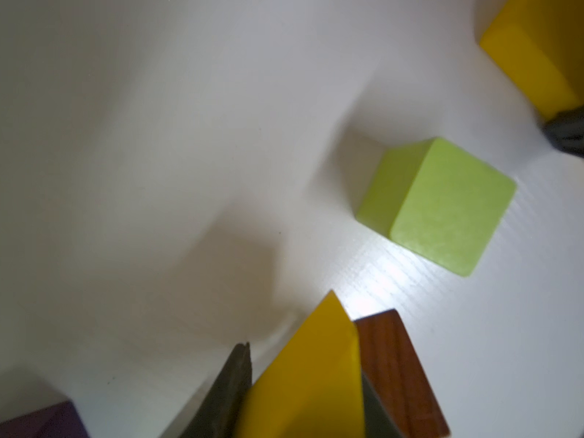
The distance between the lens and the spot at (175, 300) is 10 centimeters.
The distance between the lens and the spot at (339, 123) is 9 centimeters.
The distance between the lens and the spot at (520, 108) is 9 centimeters.
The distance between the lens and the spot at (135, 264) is 9 centimeters.
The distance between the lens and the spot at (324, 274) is 10 centimeters.
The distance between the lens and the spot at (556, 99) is 9 centimeters.
